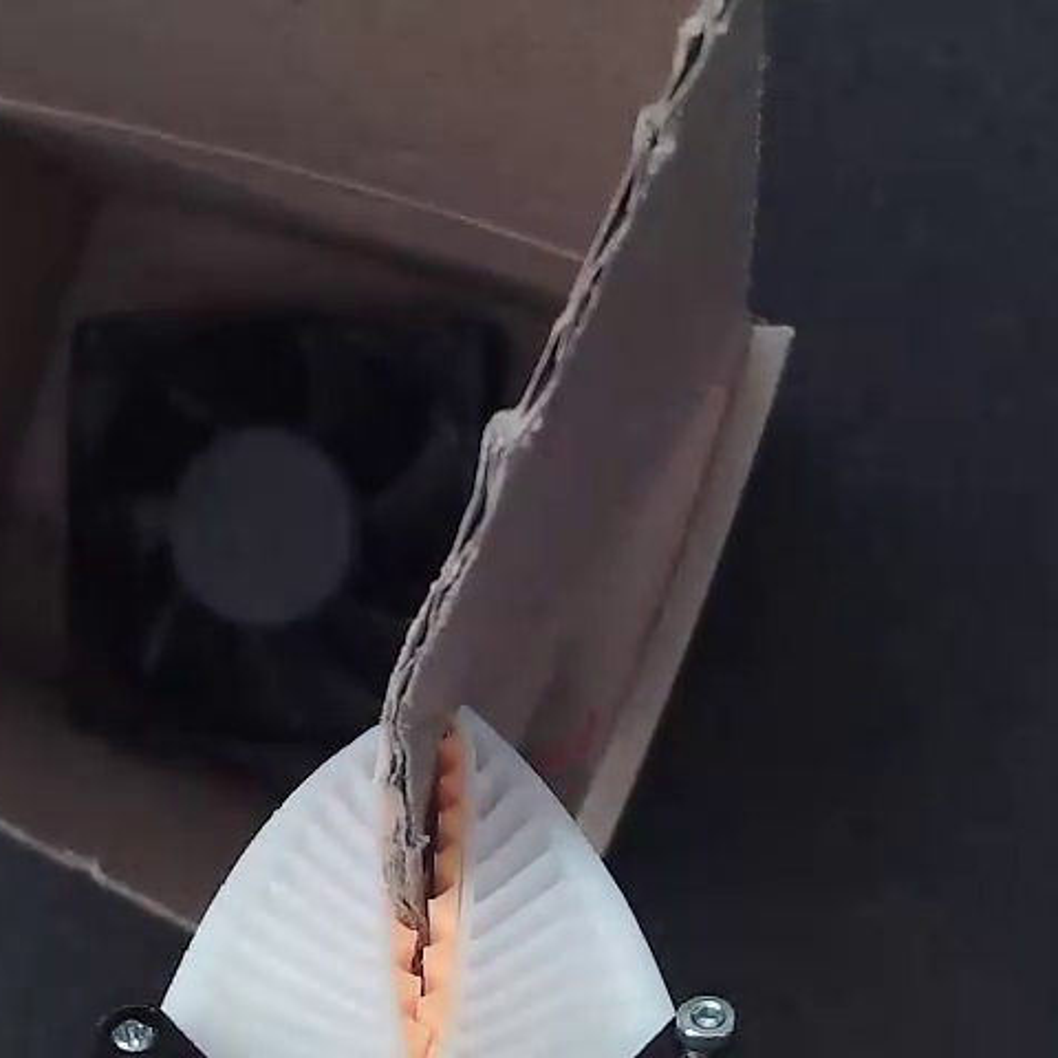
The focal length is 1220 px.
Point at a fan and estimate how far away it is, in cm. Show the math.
Location: (270, 468)
Edge pixels: (286, 311), (286, 783)
Apparent span = 783 - 311 = 472 px
True span ~ 10.4 cm
Distance = focal length * true span / apparent span = 1220 * 10.4 / 472 = 26.9 cm
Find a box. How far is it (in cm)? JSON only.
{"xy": [93, 155], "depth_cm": 23.5}
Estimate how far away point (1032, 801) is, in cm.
24.5
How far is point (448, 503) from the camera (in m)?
0.247
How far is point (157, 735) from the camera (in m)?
0.266
